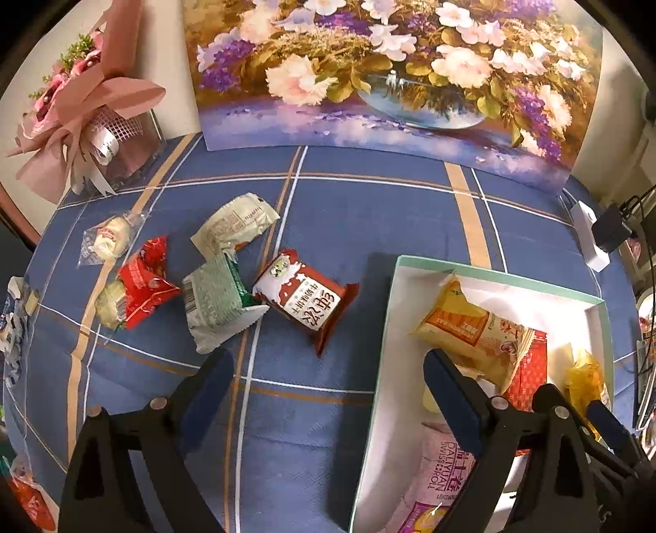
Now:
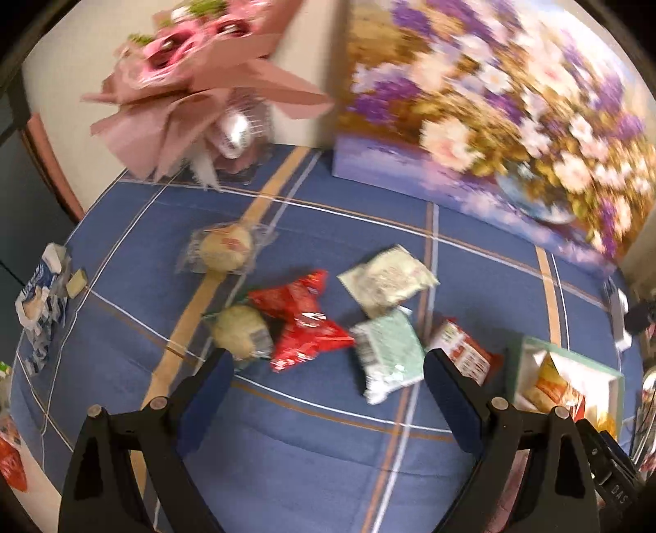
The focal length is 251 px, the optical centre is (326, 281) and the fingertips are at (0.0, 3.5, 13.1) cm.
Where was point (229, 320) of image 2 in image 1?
[106, 295]
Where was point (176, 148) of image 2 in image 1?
[69, 171]
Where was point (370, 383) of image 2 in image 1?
[192, 330]
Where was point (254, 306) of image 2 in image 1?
[121, 279]
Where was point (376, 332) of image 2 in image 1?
[197, 278]
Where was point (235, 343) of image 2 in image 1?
[107, 312]
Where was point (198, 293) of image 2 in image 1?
[98, 281]
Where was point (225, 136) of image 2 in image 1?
[97, 149]
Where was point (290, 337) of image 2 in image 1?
[128, 295]
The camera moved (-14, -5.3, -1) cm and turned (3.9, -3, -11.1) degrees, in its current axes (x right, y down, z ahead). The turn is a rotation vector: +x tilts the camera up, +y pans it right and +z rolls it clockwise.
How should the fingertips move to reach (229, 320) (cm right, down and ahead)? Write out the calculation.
Same point in image 1: (106, 295)
Lens distortion: too large to triangulate
Depth: about 21.7 cm
Right of the camera: about -8.9 cm
Down from the camera: about 3.6 cm
Offset = (right, down, depth) - fingertips = (-8.9, 3.6, 21.7) - (0.0, 3.5, 13.1) = (-8.9, 0.1, 8.6) cm
If I closed now, would that point be between the fingertips? no
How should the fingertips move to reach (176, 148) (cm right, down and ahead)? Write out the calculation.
Same point in image 1: (69, 171)
Lens distortion: too large to triangulate
Depth: about 21.0 cm
Right of the camera: about -16.3 cm
Down from the camera: about -14.5 cm
Offset = (right, down, depth) - fingertips = (-16.3, -14.5, 21.0) - (0.0, 3.5, 13.1) = (-16.3, -18.0, 7.9) cm
If I closed now, would that point be between the fingertips? no
